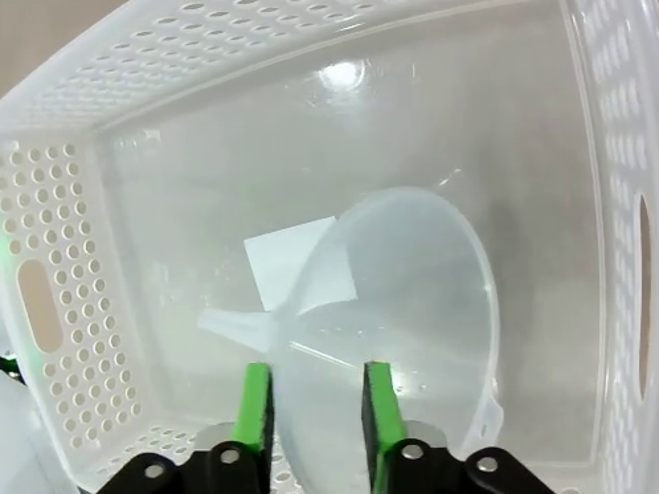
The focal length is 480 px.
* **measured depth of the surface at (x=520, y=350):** 7.0 inches.
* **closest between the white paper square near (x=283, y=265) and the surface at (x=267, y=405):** The surface at (x=267, y=405).
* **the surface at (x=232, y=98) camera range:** 8.3 inches.
